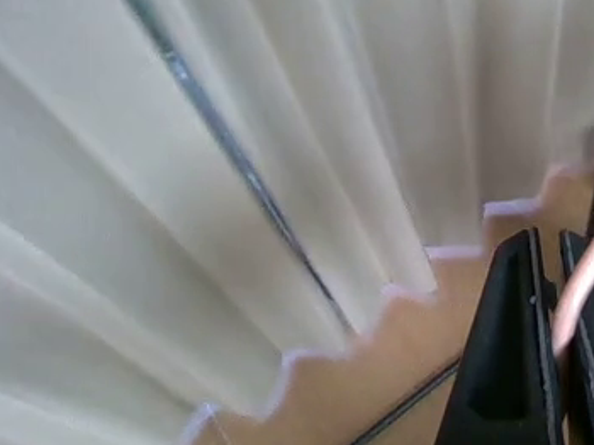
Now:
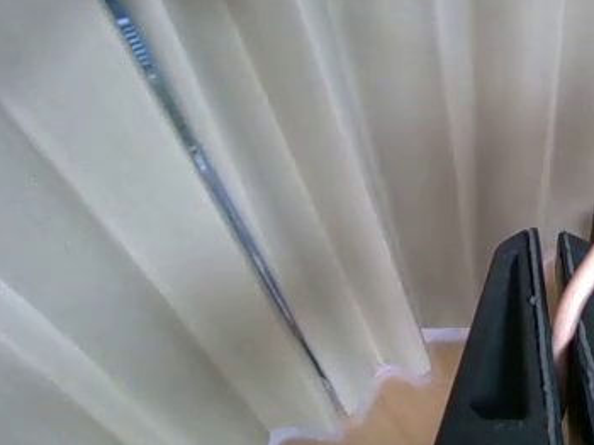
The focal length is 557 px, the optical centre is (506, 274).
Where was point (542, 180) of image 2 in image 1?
[548, 89]
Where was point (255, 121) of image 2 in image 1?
[238, 30]
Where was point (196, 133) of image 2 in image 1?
[173, 39]
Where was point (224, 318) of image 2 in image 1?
[225, 242]
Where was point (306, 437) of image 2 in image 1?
[317, 356]
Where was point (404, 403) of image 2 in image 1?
[412, 321]
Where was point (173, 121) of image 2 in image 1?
[149, 32]
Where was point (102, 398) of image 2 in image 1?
[111, 324]
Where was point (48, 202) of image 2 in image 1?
[24, 126]
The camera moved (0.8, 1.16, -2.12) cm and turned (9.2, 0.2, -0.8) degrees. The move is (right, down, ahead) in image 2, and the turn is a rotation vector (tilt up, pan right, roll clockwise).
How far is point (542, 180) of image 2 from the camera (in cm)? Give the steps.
Same point in image 1: (548, 89)
Lens distortion: small
With the camera's turn undone = (548, 89) rotated by (-9.2, -0.2, 0.8) degrees = (546, 185)
Disparity in y = 185 - 180 = 5 px, too small to triangulate
Depth ≈ 109.6 cm
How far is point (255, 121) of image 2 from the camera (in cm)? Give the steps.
Same point in image 1: (238, 30)
Lens distortion: small
With the camera's turn undone = (238, 30) rotated by (-9.2, -0.2, 0.8) degrees = (253, 127)
Disparity in y = 127 - 121 = 6 px, too small to triangulate
Depth ≈ 65.0 cm
